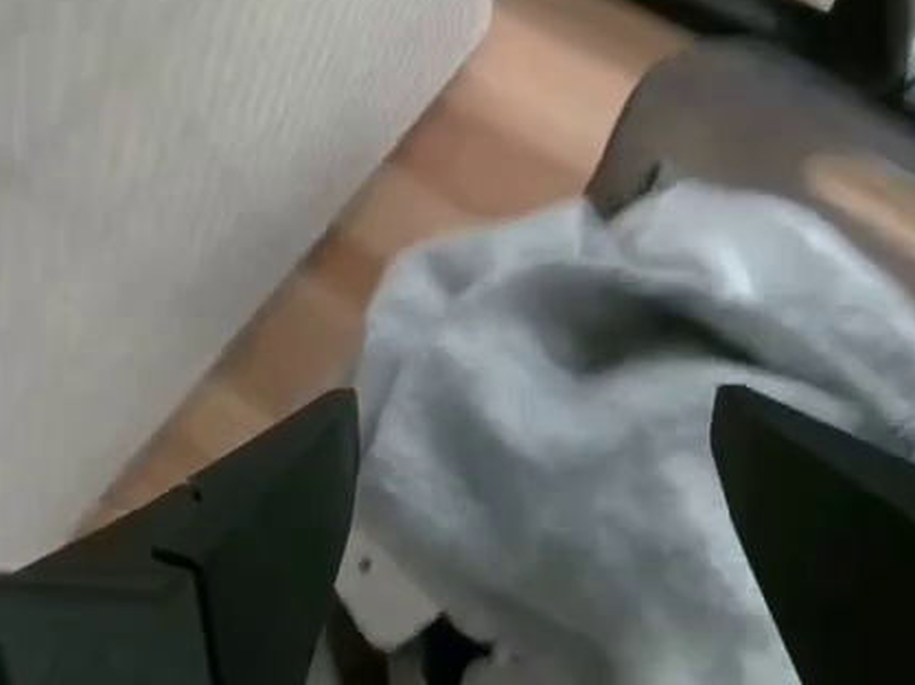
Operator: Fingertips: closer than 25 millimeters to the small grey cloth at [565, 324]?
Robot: no
